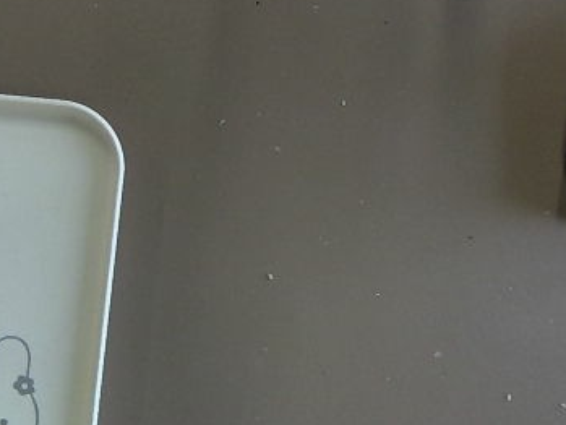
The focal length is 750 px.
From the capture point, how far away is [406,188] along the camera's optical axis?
39.9 centimetres

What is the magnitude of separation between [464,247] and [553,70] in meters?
0.107

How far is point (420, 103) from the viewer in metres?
0.399

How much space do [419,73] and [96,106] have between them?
173mm

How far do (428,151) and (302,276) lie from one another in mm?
94

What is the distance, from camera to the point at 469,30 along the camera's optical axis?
40.1 cm

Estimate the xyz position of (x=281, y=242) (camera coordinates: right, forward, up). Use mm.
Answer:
(-1, 396, -16)

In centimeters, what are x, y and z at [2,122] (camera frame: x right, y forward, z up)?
(-14.7, 38.8, 4.7)

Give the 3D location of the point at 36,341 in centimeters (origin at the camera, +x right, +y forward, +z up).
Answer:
(-12.6, 38.8, -6.6)

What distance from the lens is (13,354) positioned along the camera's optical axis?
15.25 inches

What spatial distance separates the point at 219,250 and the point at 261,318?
0.042m

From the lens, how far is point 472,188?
0.401 m

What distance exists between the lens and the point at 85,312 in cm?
38.9

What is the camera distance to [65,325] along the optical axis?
1.275 feet

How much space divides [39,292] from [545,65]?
0.293 meters

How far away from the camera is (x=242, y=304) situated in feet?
1.295

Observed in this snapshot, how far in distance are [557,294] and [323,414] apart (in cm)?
13.8

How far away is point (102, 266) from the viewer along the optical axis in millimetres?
389
